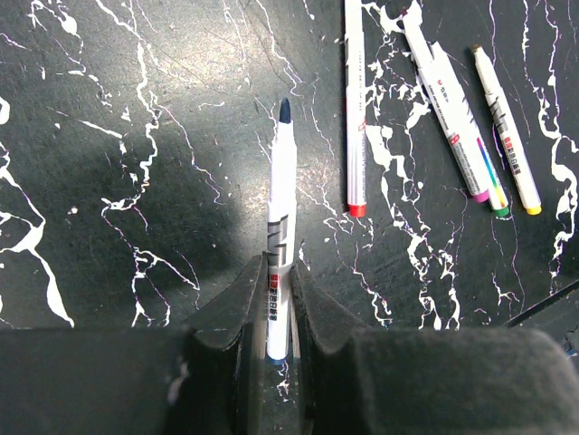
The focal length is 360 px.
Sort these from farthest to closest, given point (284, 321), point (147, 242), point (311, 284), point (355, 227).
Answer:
point (355, 227), point (147, 242), point (284, 321), point (311, 284)

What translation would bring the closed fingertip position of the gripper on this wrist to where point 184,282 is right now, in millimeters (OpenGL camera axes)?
(-53, -15, -45)

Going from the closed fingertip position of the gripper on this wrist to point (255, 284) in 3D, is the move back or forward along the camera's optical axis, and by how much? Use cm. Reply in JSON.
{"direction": "back", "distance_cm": 3.7}

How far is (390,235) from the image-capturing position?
0.230 metres

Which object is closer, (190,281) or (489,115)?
(190,281)

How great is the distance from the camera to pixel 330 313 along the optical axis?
8.8 centimetres

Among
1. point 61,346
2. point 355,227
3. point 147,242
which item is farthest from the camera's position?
point 355,227

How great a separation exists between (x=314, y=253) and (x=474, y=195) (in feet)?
0.384

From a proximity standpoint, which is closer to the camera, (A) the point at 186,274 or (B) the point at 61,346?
(B) the point at 61,346

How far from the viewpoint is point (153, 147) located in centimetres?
17.3

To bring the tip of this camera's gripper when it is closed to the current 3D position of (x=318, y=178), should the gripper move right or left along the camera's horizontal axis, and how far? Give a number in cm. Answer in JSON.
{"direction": "right", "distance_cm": 2.2}

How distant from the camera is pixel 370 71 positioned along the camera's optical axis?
0.199 metres

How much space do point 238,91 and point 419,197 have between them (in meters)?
0.132

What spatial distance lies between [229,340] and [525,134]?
0.878 feet

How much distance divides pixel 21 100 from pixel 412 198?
8.49 inches

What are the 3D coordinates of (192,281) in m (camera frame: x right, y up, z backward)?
(-0.050, -0.034, -0.196)

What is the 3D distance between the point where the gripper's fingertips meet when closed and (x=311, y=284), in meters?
0.038

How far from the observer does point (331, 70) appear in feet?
0.631

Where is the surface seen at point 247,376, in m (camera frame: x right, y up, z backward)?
(-0.008, -0.035, -0.079)

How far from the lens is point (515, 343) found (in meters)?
0.033

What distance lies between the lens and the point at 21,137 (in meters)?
0.155

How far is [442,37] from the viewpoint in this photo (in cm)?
20.9

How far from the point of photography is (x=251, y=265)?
0.135m

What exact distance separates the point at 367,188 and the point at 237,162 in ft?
0.268

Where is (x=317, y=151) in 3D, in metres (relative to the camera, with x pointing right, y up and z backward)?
(0.020, 0.038, -0.201)

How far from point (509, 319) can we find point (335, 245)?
0.182 metres

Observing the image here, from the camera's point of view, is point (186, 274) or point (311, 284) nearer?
point (311, 284)
